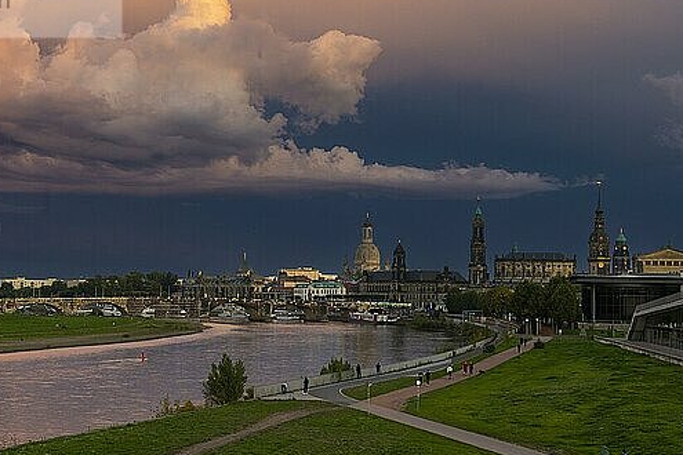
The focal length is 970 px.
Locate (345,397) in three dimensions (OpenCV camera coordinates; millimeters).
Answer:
(261, 10893, 62406)

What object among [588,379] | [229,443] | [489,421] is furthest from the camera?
[588,379]

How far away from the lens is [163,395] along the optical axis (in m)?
78.1

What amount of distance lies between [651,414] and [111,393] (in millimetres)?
46431

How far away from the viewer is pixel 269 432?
153ft

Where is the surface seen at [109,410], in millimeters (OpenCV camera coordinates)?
(-16381, 12916, 68745)

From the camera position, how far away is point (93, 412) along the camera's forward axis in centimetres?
6717

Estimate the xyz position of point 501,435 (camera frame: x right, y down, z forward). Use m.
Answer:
(7.73, 10.03, 47.27)

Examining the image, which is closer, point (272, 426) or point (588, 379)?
point (272, 426)

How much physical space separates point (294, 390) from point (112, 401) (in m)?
16.5

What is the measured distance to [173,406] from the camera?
68.1 m

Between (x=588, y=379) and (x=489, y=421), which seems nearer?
(x=489, y=421)

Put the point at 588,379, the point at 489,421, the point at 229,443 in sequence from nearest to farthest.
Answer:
the point at 229,443 → the point at 489,421 → the point at 588,379

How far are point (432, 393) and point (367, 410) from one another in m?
11.4

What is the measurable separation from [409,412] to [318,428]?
8.92 meters

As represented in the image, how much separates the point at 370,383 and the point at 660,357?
2211cm

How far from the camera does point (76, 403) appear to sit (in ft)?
239

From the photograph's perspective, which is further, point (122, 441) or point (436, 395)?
point (436, 395)

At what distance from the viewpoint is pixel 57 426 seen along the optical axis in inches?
2370

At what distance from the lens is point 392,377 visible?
3047 inches

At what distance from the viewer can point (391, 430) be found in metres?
47.5

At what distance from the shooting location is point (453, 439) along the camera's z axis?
45.7m

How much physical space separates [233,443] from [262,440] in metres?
1.45
